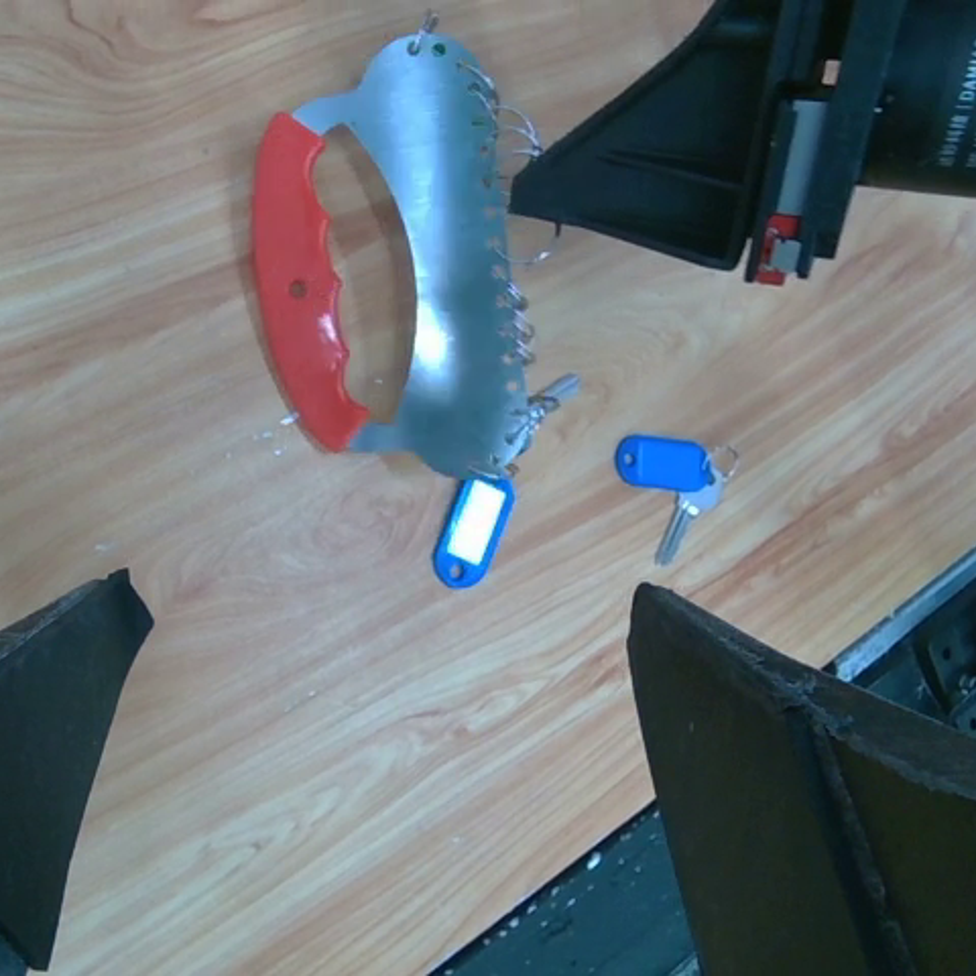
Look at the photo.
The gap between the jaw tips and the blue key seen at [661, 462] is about 26.2 cm.
